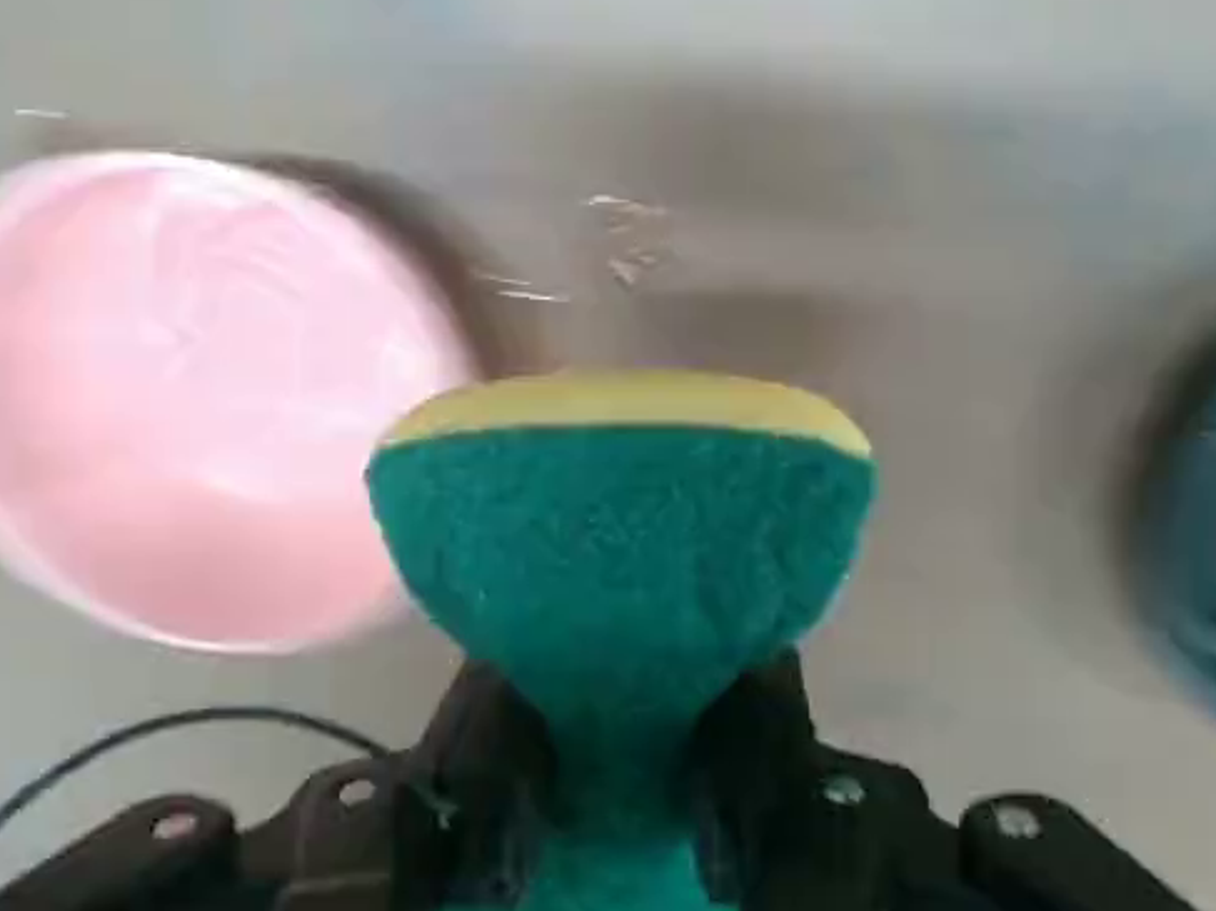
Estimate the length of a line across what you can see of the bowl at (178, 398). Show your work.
True size ≈ 13.1 cm
Edge pixels: (105, 622), (231, 170)
Apparent size = √((231 − 105)² + (622 − 170)²) = 469 px
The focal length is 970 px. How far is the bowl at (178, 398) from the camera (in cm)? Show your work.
Depth = focal length × true size / apparent size = 970 × 13.1 / 469 = 27.1 cm
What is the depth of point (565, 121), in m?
0.261
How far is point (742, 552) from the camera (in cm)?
12.2
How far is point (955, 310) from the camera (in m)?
0.275
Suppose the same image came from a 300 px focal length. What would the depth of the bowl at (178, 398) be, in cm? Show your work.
Depth = focal length × true size / apparent size = 300 × 13.1 / 469 = 8.4 cm
